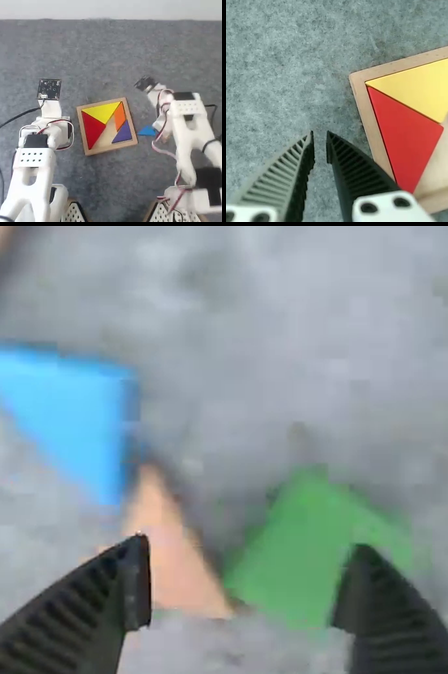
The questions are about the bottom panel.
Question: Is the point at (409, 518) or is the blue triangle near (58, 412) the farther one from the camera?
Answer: the point at (409, 518)

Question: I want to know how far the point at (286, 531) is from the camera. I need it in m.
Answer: 0.139 meters

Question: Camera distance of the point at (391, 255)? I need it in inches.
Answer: 5.0 inches

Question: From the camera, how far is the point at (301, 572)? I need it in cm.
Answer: 14.3 centimeters

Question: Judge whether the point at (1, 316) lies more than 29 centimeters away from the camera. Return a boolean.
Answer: false

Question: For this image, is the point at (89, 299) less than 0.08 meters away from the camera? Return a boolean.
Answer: false

